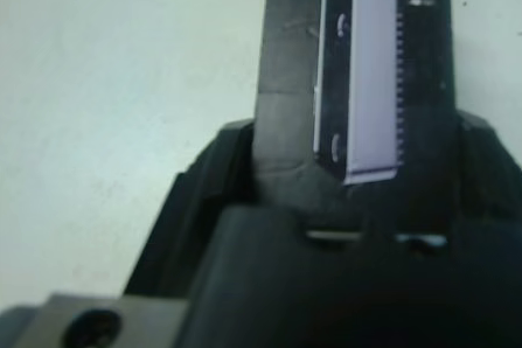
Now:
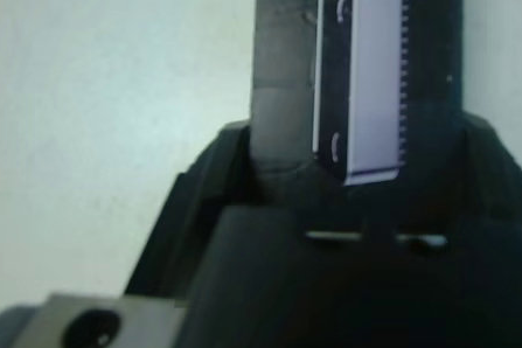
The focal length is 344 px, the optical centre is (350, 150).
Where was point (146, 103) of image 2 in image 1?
[178, 85]
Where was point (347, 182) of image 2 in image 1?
moved
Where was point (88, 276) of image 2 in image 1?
[95, 219]
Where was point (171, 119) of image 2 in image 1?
[196, 99]
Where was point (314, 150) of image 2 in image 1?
moved
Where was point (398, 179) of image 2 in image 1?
moved
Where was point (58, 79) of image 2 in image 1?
[107, 58]
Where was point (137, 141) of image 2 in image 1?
[164, 113]
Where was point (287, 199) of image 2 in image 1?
moved
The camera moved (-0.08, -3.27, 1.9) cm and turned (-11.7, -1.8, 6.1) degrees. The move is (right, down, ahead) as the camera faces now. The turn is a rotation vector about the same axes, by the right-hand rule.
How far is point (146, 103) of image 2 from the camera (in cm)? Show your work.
Same point in image 1: (178, 85)
Lens distortion: small
With the camera's turn undone = (178, 85) rotated by (11.7, 1.8, -6.1) degrees = (172, 30)
Shift in y = 30 − 103 = -73 px
Pixels from centre = 30 − 150 = -120 px
Depth = (focal length × move down − pixels from centre × move ahead) ÷ shift = (344 × (-3.27) − (-120) × 1.9) ÷ (-73) = (-1124.88 − (-228)) ÷ (-73) = -896.88 ÷ (-73) = 12.3 cm
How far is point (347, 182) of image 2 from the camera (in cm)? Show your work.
Same point in image 1: it moved, so can't triangulate
Depth ≈ 8.9 cm
